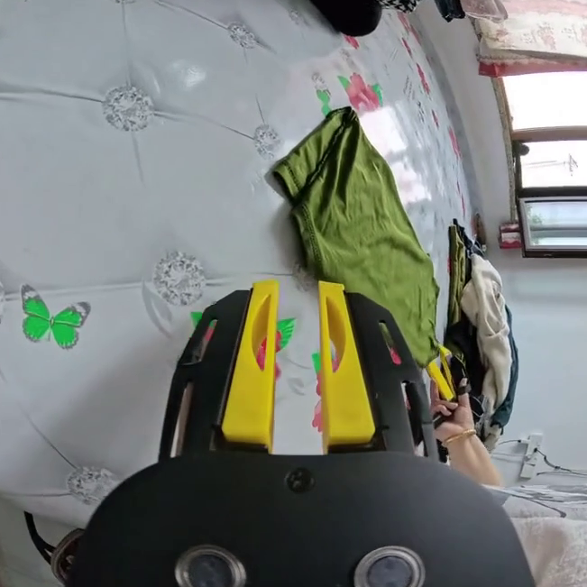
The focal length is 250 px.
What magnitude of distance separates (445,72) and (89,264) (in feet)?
6.953

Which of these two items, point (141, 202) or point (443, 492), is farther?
point (141, 202)

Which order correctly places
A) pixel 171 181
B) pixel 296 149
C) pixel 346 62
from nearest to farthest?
1. pixel 171 181
2. pixel 296 149
3. pixel 346 62

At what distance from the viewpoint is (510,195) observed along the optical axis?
1619 millimetres

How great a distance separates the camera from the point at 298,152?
0.241 m

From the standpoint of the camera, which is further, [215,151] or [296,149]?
[296,149]

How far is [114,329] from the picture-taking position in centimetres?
13.5

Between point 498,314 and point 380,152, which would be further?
point 498,314

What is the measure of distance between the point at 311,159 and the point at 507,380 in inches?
42.75

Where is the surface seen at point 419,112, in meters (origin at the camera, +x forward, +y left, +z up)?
(0.669, -0.430, 0.621)

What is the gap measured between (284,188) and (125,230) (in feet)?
0.498

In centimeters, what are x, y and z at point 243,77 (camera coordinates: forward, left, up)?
(18.8, 5.0, 20.6)

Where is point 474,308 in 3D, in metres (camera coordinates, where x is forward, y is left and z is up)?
(0.840, -0.707, -0.066)

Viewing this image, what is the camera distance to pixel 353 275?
31.7 centimetres

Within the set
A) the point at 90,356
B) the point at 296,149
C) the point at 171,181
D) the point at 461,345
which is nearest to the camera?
the point at 90,356

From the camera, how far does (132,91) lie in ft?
0.405

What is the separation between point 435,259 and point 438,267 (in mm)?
55

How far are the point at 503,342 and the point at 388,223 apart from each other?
0.870 metres

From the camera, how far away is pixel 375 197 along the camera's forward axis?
0.342 metres

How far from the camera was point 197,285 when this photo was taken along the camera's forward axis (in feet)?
0.585

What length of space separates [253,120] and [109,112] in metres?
0.129

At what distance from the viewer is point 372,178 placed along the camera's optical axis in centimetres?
34.3

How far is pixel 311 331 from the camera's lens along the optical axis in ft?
0.894
